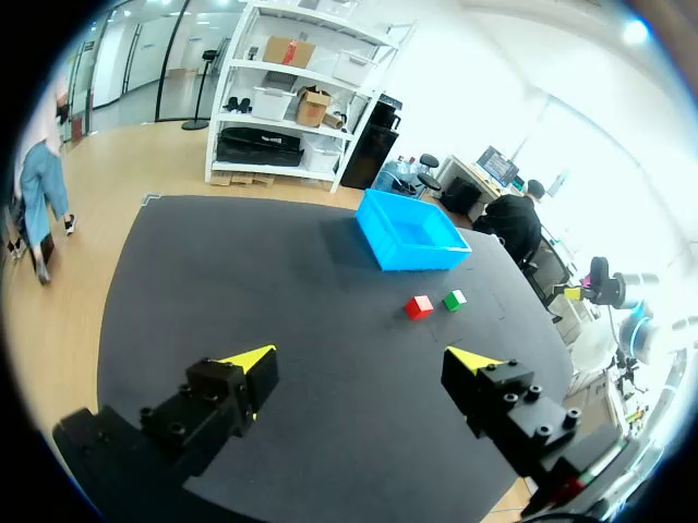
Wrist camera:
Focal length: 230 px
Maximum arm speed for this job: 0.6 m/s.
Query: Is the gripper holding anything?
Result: No, the gripper is open and empty.
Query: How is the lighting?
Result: The scene is brightly lit, with the right side looking washed out.
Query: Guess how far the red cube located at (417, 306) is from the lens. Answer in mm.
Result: 359 millimeters.
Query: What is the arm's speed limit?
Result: 0.6 m/s
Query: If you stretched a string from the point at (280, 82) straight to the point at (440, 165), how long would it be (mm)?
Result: Around 2118 millimeters, point to point.
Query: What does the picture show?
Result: A wide-angle view of two black gripper fingers with yellow tips over a dark table holding a blue bin and two small cubes, in an office-like room with shelves and people in the background.
